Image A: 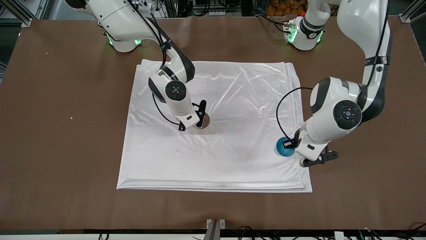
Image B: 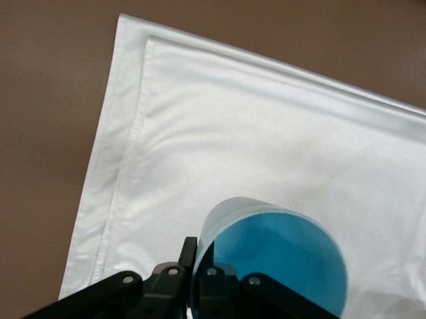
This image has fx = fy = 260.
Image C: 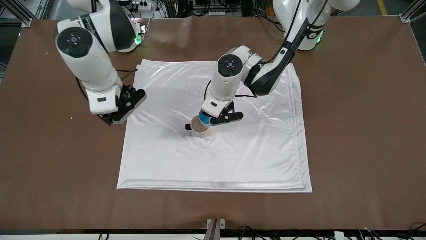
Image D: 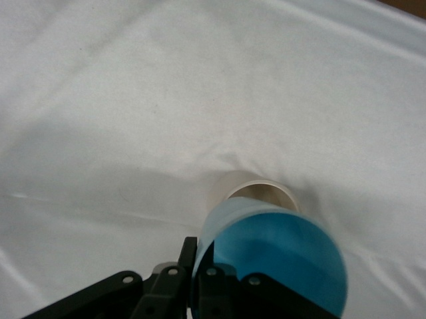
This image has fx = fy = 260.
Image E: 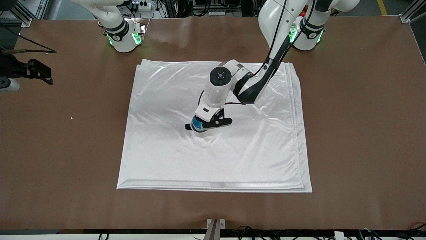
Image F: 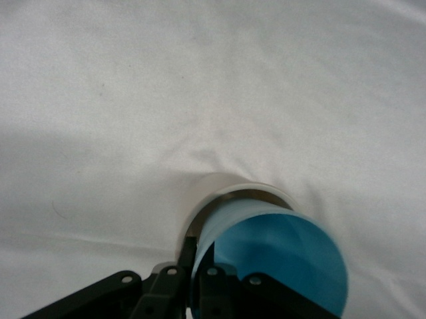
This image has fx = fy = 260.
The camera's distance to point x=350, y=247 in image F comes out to 275 millimetres.
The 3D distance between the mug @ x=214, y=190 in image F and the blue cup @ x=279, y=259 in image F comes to 82 millimetres.
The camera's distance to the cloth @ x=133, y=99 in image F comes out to 228 millimetres.
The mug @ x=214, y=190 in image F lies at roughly 236 millimetres from the camera.
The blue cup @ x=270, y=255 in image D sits 194 millimetres from the camera.
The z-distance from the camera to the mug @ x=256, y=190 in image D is 319 millimetres.
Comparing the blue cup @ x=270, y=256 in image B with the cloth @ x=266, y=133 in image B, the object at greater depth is the cloth.
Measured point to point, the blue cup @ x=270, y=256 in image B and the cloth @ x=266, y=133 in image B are 191 millimetres apart.
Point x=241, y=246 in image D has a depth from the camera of 201 millimetres.
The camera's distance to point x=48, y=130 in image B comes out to 336 millimetres.
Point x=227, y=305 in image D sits 88 millimetres from the camera.
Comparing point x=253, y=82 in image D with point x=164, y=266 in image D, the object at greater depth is point x=253, y=82 in image D.
